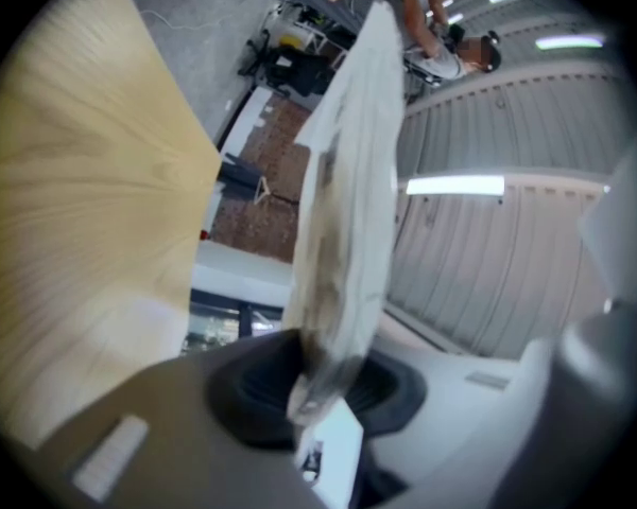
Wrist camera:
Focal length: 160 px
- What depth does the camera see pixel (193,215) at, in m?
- About 0.307 m.
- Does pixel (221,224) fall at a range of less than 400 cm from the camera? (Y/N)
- Y
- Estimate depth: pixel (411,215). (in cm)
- It's roughly 226.3 cm from the lens.
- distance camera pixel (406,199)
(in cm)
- Roughly 241.2 cm from the viewpoint.
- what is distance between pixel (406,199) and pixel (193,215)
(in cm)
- Around 286.0 cm.
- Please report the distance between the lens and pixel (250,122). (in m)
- Depth: 1.956 m.
